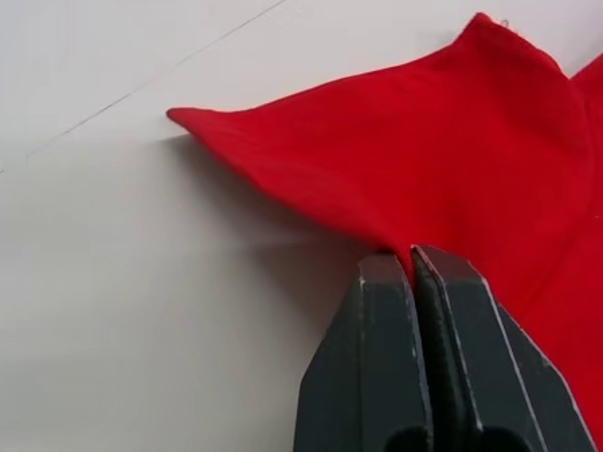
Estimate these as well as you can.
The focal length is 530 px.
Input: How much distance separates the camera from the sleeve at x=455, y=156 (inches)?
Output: 5.4 inches
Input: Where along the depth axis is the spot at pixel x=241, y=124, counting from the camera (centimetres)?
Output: 15.1 centimetres
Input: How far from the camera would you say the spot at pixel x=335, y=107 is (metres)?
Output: 0.145 metres
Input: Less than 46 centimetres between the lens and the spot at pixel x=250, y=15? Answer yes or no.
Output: Yes
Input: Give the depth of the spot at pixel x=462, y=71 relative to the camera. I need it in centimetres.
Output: 15.6 centimetres
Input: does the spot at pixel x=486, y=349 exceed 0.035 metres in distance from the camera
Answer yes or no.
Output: Yes
